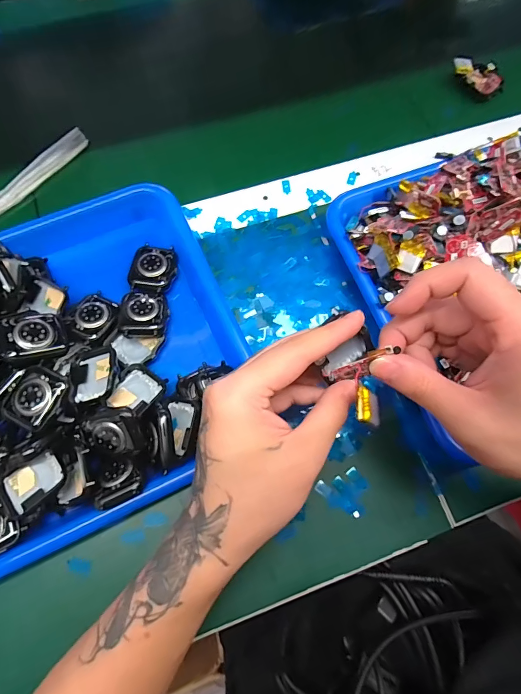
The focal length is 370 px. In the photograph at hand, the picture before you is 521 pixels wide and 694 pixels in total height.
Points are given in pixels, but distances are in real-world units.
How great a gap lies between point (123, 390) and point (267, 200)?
8.74 inches

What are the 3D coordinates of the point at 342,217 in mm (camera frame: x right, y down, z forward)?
(73, -115, 330)

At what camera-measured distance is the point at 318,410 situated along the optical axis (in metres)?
0.207

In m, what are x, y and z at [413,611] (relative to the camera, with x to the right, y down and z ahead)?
(0.123, 0.212, 0.299)

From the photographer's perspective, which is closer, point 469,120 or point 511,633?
point 511,633

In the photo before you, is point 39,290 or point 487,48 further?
point 487,48

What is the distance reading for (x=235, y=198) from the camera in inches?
14.29

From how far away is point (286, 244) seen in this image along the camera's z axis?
1.144 feet

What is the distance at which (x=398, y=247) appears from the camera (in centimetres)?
29.1

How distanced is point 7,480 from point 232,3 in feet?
2.300

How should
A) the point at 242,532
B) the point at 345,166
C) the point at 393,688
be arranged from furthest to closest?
the point at 345,166 → the point at 393,688 → the point at 242,532

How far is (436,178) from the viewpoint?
0.317 m

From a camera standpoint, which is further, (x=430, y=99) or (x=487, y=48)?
(x=487, y=48)

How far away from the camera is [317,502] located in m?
0.283

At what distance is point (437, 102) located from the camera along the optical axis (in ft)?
1.340

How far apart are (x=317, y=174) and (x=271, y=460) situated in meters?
0.306

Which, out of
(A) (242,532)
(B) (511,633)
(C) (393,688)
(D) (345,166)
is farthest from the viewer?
(D) (345,166)

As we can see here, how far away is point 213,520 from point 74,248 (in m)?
0.274

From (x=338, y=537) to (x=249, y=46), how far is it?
72.8 centimetres

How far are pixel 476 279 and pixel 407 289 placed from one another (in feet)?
0.102

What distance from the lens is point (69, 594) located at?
0.267 metres

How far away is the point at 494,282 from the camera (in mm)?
179

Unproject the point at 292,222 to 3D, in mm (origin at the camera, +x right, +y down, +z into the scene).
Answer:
(31, -119, 356)
